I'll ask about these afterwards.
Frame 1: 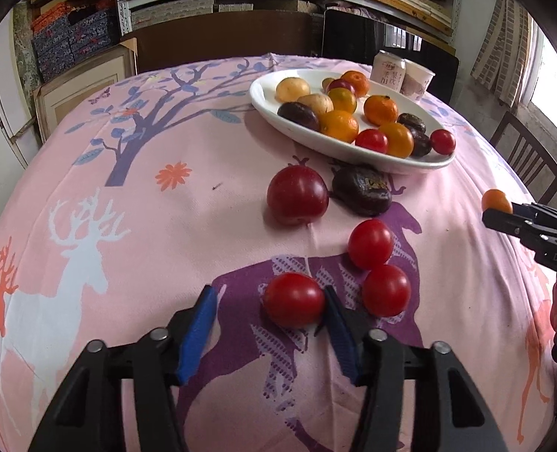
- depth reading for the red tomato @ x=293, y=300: 99 millimeters.
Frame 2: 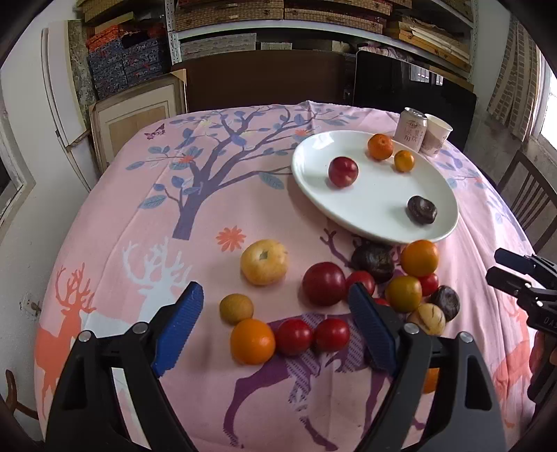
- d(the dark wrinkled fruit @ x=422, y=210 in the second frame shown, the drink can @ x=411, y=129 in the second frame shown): 225 millimeters.
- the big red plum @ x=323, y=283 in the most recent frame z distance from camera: 164 millimeters.
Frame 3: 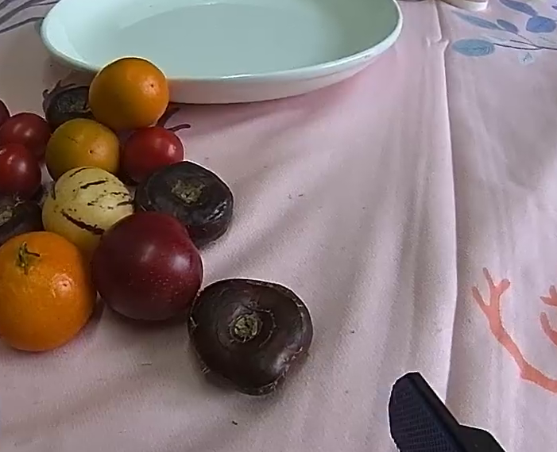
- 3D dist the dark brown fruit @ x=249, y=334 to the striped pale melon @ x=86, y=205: 82 millimeters.
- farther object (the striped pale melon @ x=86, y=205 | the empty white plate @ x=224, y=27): The empty white plate.
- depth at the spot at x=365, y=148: 261 millimeters.
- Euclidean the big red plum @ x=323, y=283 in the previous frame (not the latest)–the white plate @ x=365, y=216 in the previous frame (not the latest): 126 millimeters.
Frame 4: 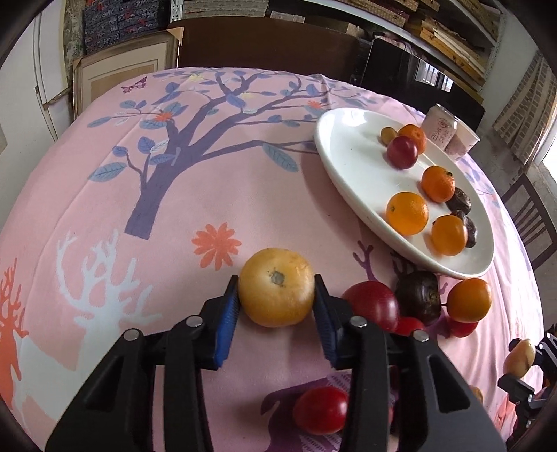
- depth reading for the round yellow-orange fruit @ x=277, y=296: 98 millimeters.
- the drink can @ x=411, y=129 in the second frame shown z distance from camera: 333 millimeters.
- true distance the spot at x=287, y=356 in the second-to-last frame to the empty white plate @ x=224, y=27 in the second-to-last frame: 275 millimeters.
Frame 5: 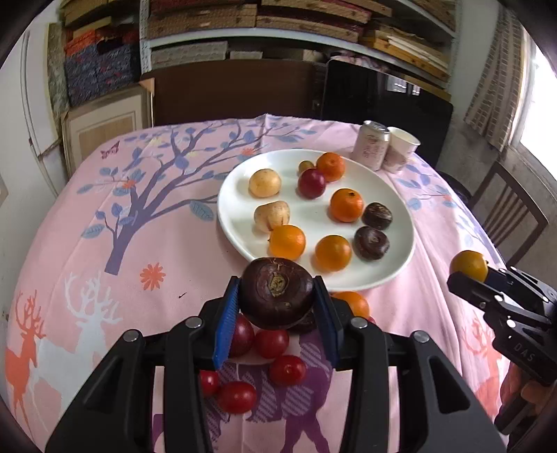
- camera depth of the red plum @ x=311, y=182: 280 millimeters.
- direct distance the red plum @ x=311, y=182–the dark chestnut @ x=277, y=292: 203 millimeters.
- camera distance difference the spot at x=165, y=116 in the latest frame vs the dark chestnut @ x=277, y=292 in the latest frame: 770 millimeters.
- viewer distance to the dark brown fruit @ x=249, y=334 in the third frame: 159 millimeters.
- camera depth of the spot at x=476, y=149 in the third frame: 262 millimeters.
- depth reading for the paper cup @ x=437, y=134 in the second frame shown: 322 millimeters.
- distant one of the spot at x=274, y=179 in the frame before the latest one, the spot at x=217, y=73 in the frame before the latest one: The spot at x=217, y=73 in the frame before the latest one.
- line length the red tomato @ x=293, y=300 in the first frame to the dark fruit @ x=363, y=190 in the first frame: 94 millimeters.
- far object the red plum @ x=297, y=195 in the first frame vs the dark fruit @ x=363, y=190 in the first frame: The dark fruit.
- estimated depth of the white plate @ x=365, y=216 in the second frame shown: 247 millimeters.
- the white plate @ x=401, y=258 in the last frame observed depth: 210 millimeters.
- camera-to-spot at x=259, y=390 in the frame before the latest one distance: 93 millimeters.
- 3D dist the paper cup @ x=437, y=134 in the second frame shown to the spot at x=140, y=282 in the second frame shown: 565 millimeters.
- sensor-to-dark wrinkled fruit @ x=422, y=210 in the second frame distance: 226 millimeters.
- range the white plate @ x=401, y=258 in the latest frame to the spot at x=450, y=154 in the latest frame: 1516 millimeters.
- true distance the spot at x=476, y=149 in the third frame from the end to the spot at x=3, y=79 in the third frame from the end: 322 millimeters.
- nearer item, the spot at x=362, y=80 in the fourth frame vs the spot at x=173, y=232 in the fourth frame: The spot at x=173, y=232 in the fourth frame.
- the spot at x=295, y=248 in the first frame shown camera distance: 143 millimeters.
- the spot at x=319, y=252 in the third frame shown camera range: 210 millimeters.
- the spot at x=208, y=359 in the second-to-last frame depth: 63 millimeters.
